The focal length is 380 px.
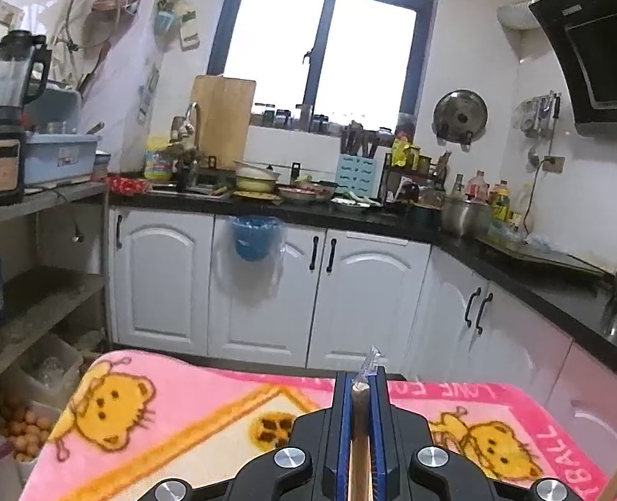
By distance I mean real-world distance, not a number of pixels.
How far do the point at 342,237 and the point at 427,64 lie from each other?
1146 millimetres

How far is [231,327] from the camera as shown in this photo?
4.843ft

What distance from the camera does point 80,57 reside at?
132.3 cm

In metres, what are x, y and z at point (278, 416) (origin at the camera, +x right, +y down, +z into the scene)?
(-0.048, 0.239, 0.517)

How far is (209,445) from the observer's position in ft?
1.420

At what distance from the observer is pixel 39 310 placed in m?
0.977

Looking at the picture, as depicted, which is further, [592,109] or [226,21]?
[226,21]

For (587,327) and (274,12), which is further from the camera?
(274,12)

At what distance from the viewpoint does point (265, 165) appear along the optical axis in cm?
185.7

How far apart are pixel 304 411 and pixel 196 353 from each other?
1.085 meters

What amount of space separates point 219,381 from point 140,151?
153.0cm

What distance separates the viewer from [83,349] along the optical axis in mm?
1169

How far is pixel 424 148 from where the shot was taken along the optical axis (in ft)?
6.163

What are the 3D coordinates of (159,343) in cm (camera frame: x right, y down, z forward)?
(-63.0, 37.0, 147.3)

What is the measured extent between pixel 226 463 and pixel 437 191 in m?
1.571

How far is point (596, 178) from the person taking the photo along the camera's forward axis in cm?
117.2

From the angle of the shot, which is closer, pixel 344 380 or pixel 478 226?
pixel 344 380

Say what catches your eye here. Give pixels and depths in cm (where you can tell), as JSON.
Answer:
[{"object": "black countertop", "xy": [588, 296]}, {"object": "pink blanket", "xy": [181, 426], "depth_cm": 45.8}, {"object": "dark-framed window", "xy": [329, 18]}]
